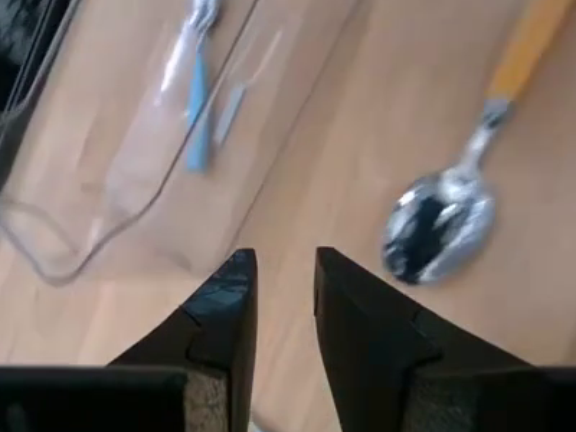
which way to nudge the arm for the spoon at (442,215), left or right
Confirmed: right.
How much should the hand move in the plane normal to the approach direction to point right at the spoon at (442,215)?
Go 8.5cm right and 2.8cm down.
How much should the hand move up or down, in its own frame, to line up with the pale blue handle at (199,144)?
Shift 2.8cm down.
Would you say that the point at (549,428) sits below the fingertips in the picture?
Yes.
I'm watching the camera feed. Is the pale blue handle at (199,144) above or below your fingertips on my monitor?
The pale blue handle at (199,144) appears above the fingertips in the image.
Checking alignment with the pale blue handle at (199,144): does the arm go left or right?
Left, that's it.
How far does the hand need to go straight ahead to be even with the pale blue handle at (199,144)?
That'd be 22.9cm.
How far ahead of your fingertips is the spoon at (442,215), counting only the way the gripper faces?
10.1cm.
